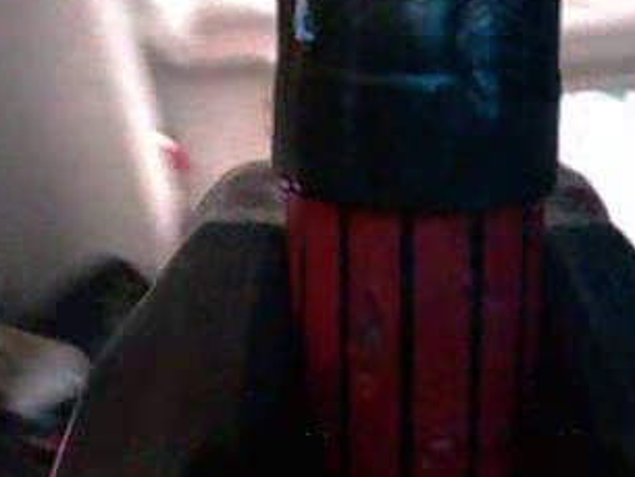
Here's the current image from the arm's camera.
Depth to the point at [477, 367], please.

Approximately 0.064 m.

Tell me the distance between the camera and the point at [423, 448].

Approximately 0.066 m.

Now find how far the point at [300, 436] is from the point at [429, 338].

Approximately 0.012 m.

is the point at [300, 436] further away than 0.09 m from cam

No.

